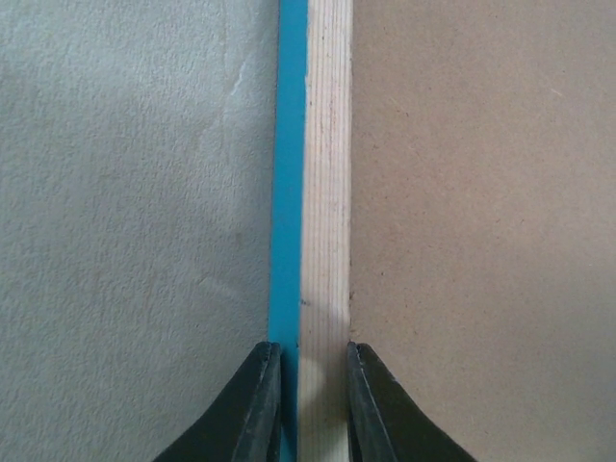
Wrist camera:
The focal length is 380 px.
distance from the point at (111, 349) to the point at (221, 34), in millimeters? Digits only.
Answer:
88
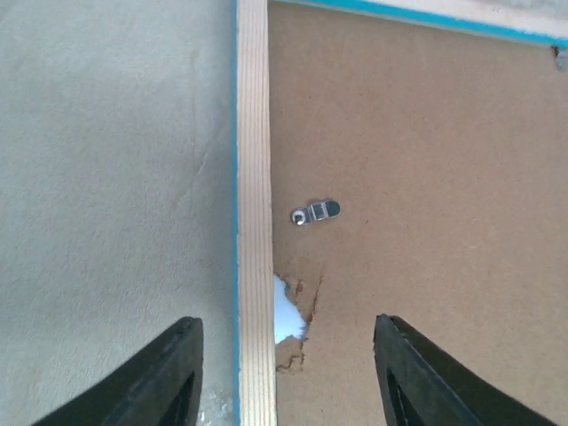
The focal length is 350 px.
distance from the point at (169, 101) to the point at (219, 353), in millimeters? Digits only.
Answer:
117
